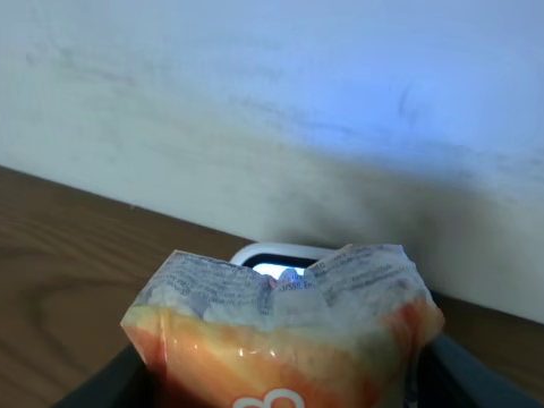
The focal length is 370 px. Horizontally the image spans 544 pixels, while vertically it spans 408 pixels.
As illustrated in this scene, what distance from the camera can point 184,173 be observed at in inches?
11.01

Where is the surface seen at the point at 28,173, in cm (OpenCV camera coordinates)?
(-24.1, -3.0, 36.5)

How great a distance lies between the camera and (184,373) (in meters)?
0.067

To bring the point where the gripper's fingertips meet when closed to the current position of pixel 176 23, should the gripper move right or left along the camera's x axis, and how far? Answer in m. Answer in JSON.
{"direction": "left", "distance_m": 0.050}

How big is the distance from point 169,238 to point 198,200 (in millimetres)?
50

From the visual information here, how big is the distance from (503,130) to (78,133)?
0.940 ft

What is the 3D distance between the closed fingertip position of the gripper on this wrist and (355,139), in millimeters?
137

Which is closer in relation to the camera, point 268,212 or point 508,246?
point 508,246

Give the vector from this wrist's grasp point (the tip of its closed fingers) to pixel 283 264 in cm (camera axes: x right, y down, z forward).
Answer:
(0.6, 0.1, 11.8)

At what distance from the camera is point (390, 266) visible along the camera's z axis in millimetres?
77

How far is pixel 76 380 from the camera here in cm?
25.2

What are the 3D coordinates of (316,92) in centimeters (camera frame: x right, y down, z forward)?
(2.3, -5.8, 19.0)

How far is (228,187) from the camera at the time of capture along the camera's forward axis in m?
0.272

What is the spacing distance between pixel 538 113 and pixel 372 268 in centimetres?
13.6

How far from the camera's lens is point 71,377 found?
0.253m

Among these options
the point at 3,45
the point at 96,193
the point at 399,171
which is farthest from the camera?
the point at 96,193

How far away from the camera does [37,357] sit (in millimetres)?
261

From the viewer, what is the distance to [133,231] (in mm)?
326

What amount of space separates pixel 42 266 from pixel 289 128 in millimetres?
239

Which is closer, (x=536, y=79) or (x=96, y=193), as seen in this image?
(x=536, y=79)

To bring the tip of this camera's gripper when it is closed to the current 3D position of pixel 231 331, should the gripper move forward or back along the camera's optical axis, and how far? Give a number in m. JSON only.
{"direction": "back", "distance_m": 0.031}

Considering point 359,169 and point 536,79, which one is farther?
point 359,169

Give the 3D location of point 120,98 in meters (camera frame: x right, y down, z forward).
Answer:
(-0.100, -0.070, 0.243)

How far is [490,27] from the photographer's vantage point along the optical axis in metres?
0.140

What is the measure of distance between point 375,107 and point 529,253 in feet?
0.439

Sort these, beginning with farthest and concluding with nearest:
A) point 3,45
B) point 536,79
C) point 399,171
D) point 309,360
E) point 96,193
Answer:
point 96,193, point 3,45, point 399,171, point 536,79, point 309,360
